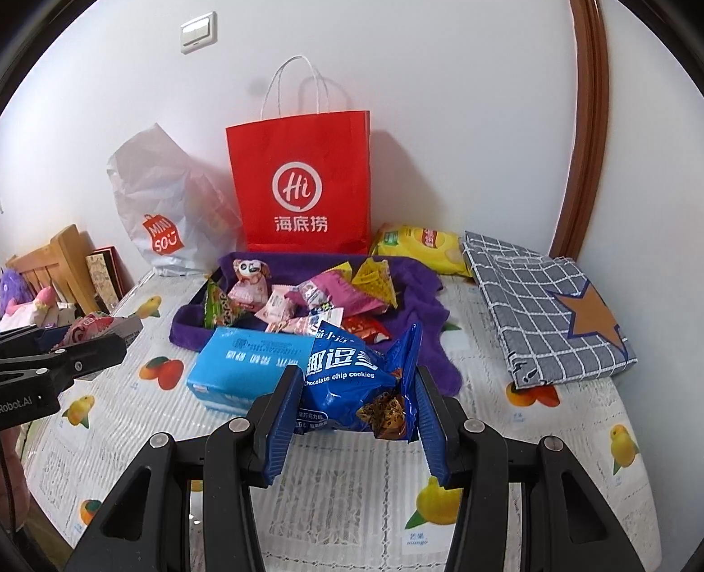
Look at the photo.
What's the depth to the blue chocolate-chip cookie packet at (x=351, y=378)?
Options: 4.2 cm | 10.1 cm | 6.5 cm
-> 10.1 cm
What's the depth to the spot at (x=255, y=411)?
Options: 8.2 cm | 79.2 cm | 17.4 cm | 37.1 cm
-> 8.2 cm
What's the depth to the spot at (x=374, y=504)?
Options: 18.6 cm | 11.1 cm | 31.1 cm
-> 18.6 cm
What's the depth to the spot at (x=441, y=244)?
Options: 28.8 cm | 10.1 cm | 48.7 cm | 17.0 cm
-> 48.7 cm
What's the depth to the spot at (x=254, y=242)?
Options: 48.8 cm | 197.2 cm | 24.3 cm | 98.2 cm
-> 48.8 cm
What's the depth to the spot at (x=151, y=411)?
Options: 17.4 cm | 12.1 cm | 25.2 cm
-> 25.2 cm
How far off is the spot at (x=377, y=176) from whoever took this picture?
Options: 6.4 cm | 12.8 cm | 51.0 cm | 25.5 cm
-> 51.0 cm
